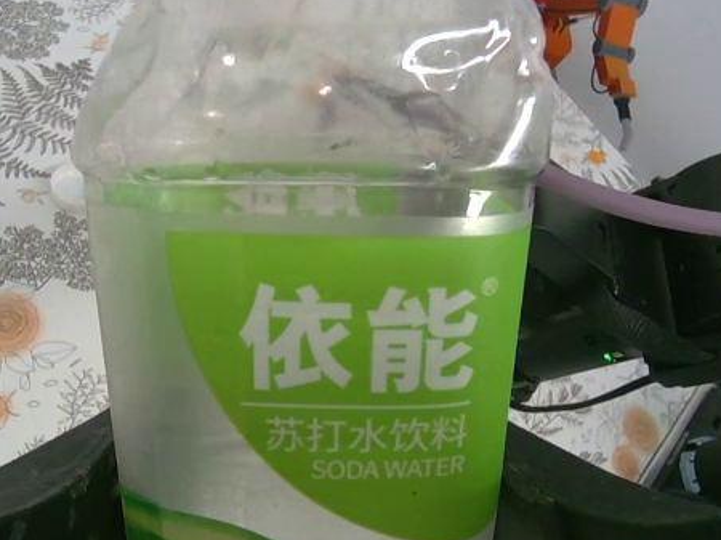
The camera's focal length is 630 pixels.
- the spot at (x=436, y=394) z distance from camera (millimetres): 74
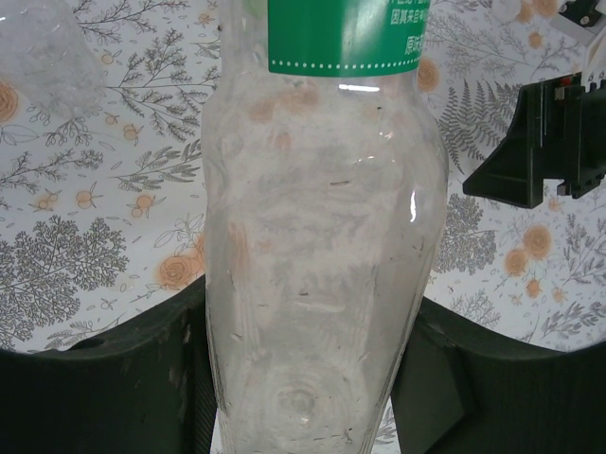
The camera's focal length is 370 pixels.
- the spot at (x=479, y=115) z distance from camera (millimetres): 426
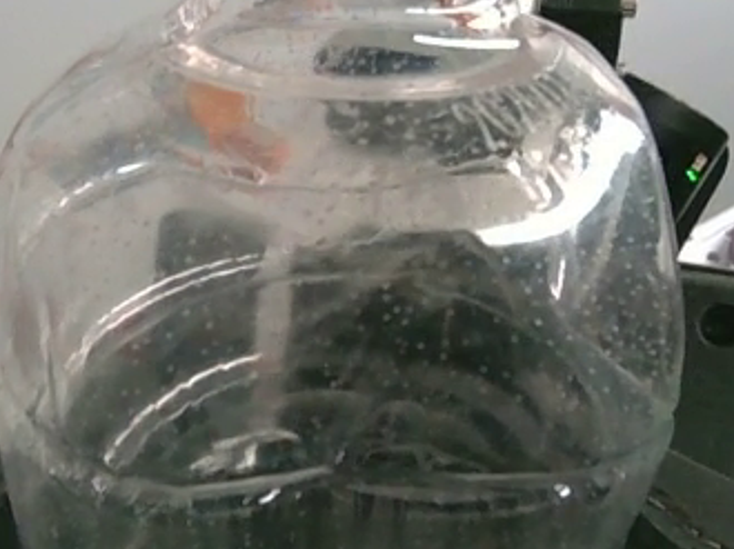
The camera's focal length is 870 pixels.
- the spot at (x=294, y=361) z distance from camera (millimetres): 83
